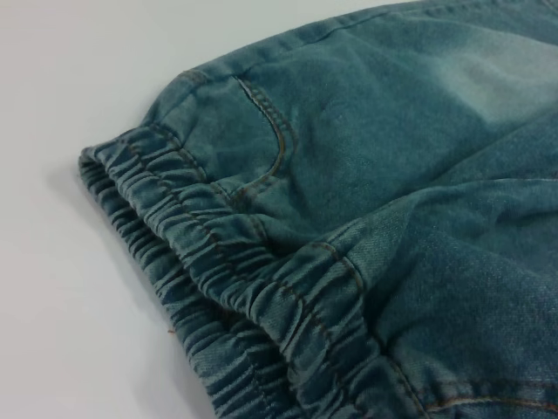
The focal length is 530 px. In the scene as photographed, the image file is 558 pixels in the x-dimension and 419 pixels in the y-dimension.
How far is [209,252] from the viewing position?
22.2 cm

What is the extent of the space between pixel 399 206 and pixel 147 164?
0.403 feet

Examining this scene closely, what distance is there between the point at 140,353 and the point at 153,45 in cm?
21.2

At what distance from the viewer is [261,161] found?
11.04 inches

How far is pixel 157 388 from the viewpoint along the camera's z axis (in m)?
0.20

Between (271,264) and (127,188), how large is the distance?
0.07m

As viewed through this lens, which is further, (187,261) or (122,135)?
(122,135)

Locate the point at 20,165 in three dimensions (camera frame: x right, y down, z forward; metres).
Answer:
(-0.120, -0.022, 0.255)

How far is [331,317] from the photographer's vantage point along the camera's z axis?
0.21 m

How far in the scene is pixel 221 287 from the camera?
0.22 metres

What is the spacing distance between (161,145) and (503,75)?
272mm

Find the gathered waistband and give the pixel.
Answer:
[244, 297]

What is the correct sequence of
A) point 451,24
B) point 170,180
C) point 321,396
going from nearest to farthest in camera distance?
point 321,396, point 170,180, point 451,24

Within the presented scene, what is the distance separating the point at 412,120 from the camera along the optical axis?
33.5 cm

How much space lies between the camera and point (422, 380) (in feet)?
0.70

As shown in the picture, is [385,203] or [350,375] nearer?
[350,375]

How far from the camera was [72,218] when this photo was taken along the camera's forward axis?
0.791 ft

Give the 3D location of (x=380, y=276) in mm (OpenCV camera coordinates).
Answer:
(46, 28, 230)
